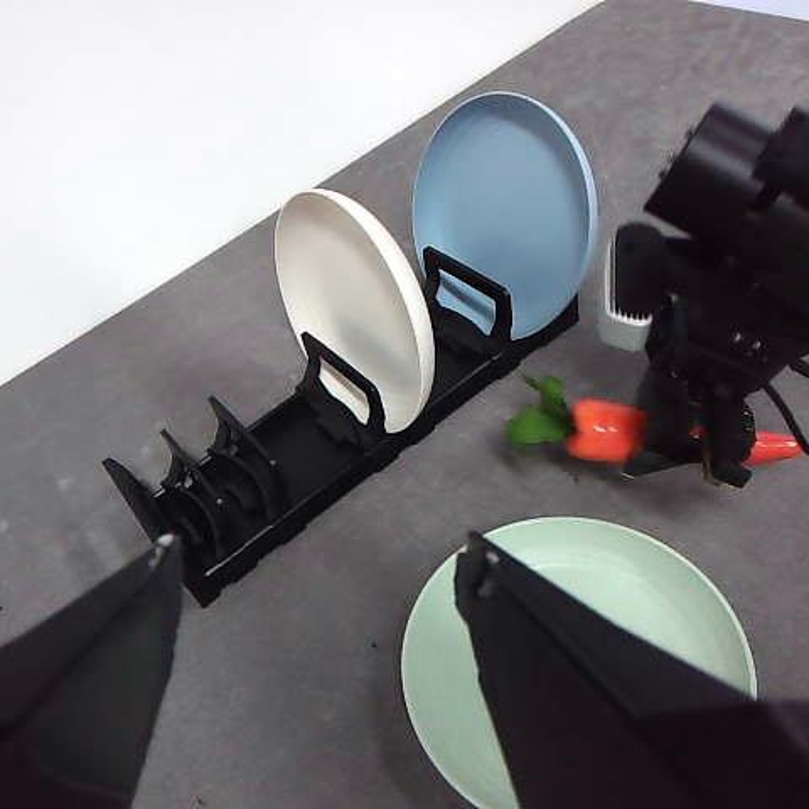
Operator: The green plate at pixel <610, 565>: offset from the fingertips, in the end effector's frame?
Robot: right by 19.1 centimetres, then down by 20.6 centimetres, then forward by 32.5 centimetres
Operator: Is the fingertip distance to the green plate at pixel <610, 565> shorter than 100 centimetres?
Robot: yes
